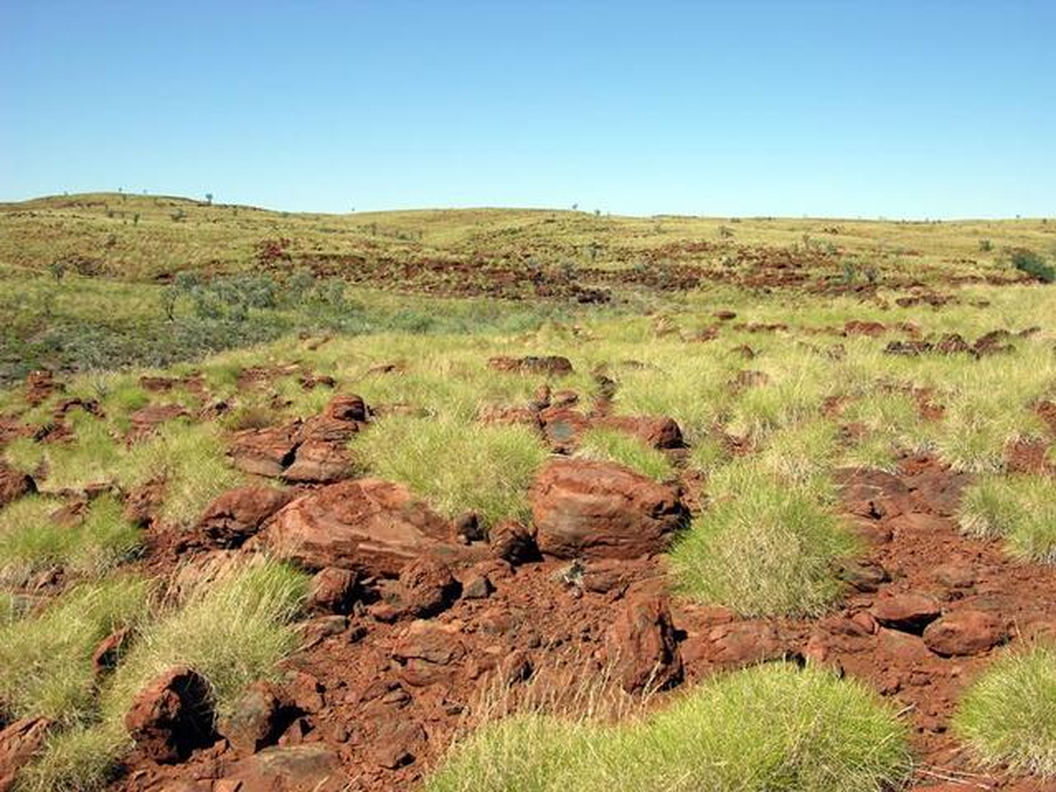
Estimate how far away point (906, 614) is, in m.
4.062
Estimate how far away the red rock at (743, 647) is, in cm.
390.0
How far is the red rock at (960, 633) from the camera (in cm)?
380.9
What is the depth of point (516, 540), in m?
5.359
